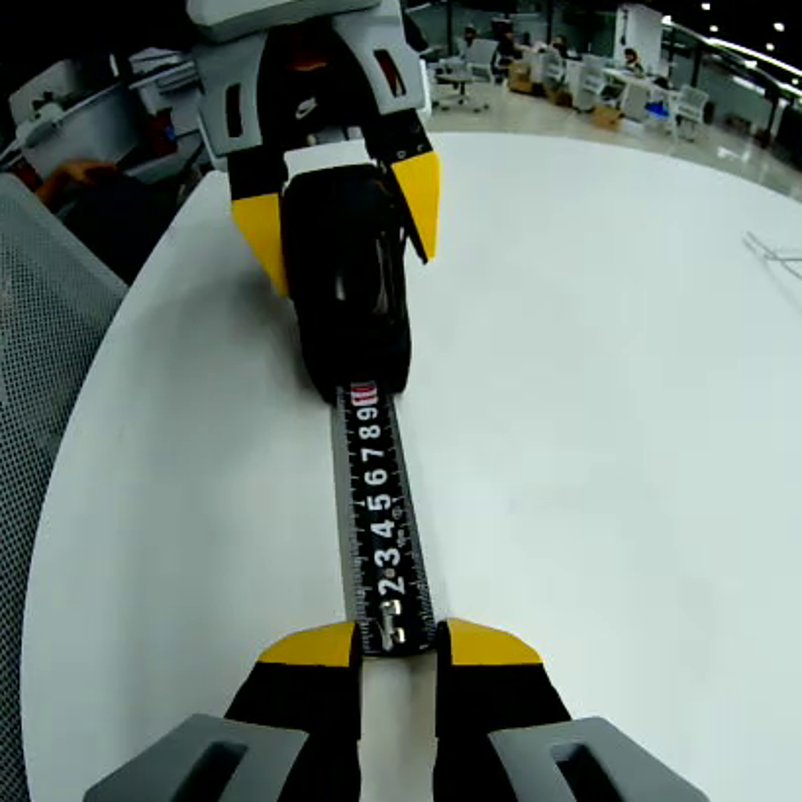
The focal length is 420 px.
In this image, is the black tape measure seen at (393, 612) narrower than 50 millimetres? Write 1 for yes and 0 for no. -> 1
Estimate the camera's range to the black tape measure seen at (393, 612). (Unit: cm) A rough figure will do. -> 11 centimetres
